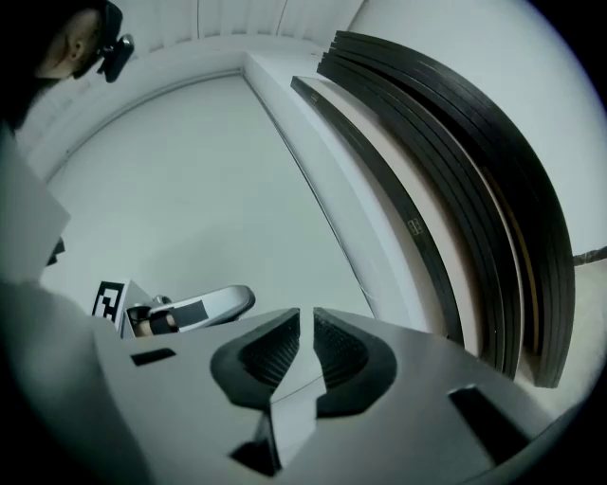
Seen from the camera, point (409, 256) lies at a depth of 46.5 centimeters.
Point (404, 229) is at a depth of 45.6 centimeters.
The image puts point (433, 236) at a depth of 34.5 centimeters.
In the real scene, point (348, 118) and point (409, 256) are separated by 55.8 centimeters, point to point.
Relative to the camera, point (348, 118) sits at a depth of 42.2 centimeters.
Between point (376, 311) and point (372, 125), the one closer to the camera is point (372, 125).
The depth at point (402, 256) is 47.7 centimeters.
